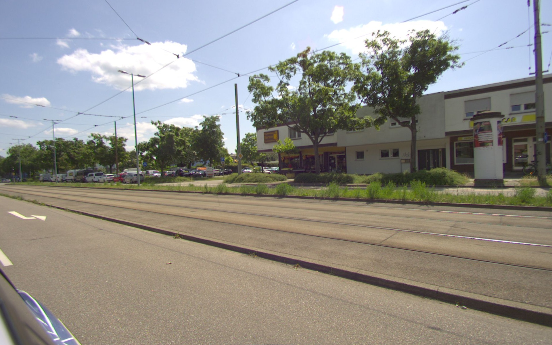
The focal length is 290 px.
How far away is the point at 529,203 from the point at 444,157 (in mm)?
20585

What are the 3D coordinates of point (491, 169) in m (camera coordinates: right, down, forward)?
(12.79, -0.13, 16.68)

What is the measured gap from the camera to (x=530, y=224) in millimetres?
6016

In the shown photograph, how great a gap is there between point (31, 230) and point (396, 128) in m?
26.7

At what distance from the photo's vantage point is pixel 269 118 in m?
26.6

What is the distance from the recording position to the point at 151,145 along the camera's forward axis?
4620cm

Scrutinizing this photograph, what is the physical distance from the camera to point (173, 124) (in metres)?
44.4

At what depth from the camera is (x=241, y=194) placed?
15.3m

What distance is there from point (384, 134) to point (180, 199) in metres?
20.5

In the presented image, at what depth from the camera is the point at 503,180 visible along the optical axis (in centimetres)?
1667

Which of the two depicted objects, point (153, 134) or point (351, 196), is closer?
point (351, 196)

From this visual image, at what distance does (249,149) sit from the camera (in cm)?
6296

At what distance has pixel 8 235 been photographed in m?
7.38

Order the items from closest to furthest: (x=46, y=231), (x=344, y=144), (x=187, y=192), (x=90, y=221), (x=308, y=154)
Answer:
(x=46, y=231), (x=90, y=221), (x=187, y=192), (x=344, y=144), (x=308, y=154)

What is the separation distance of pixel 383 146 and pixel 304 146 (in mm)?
8668

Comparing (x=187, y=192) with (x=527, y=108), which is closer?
(x=187, y=192)

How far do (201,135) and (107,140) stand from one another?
23039 mm

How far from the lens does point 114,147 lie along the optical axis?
59.1 metres

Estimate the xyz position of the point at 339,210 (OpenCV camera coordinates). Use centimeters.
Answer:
(216, 119, 907)

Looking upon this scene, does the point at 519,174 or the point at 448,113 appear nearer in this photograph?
the point at 519,174

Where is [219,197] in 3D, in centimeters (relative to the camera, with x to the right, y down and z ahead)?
(-274, 132, 1491)

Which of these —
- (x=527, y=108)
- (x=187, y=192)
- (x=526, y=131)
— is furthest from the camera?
(x=526, y=131)

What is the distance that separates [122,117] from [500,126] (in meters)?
25.0
